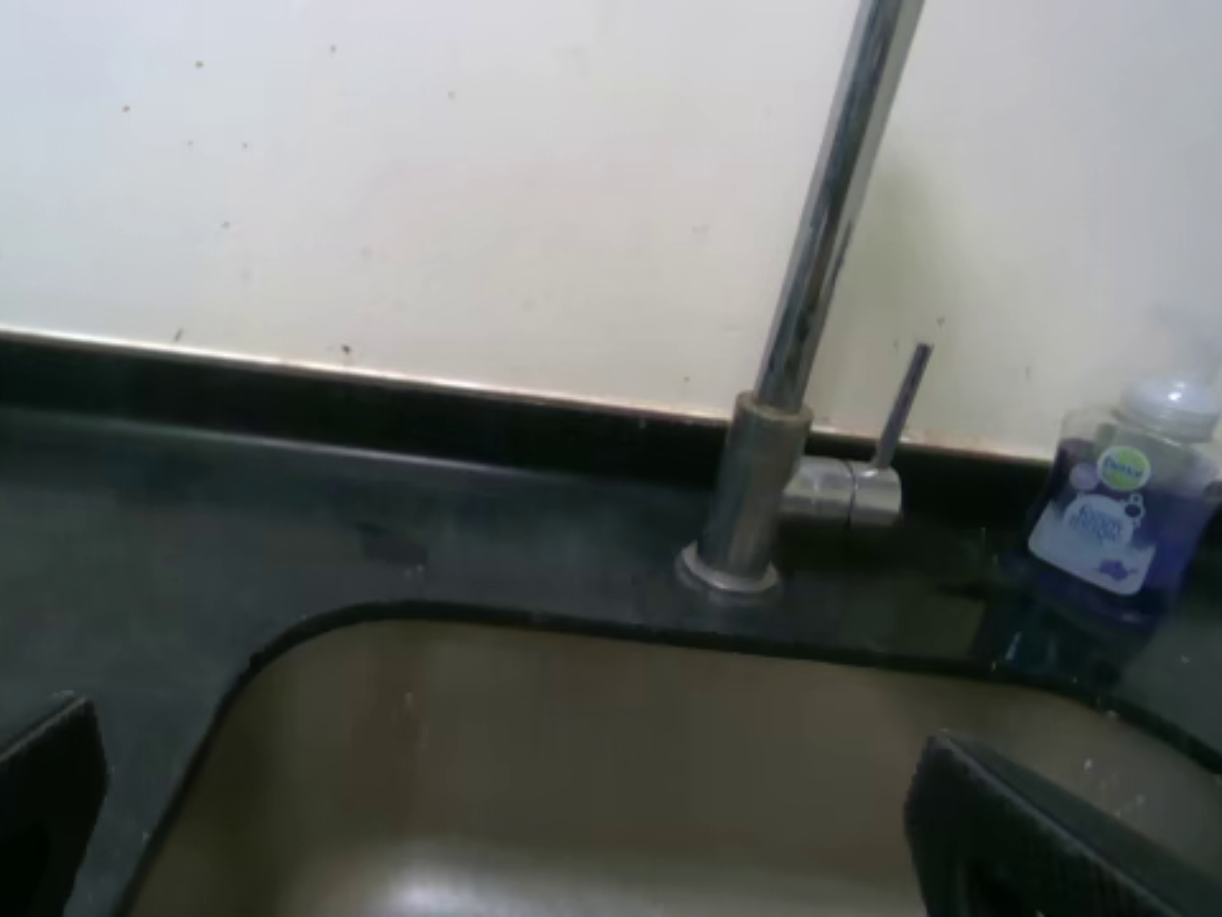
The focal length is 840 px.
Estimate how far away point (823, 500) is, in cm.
40.6
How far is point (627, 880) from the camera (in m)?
0.45
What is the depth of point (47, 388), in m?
0.50
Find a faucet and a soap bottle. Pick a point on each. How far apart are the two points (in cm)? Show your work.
Faucet: pixel (777, 482), depth: about 40.0 cm
Soap bottle: pixel (1146, 475), depth: about 42.0 cm
Difference across the image: about 19.5 cm
Depth difference = 42.0 - 40.0 = 2.0 cm
Distance = sqrt(difference across the image^2 + depth difference^2) = sqrt(19.5^2 + 2.0^2) = 19.6 cm
